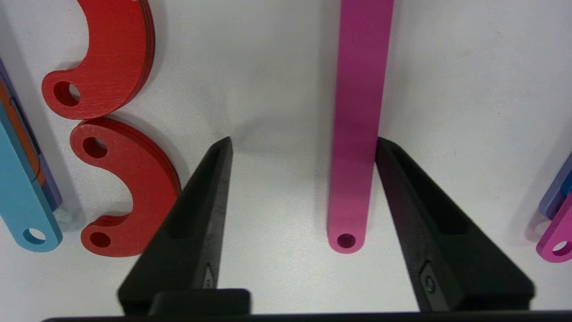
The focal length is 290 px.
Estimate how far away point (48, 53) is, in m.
0.11
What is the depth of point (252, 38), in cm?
11.0
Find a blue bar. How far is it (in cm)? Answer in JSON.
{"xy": [23, 197], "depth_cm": 12.4}
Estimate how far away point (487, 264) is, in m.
0.07
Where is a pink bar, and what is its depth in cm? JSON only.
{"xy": [360, 134], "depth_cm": 11.8}
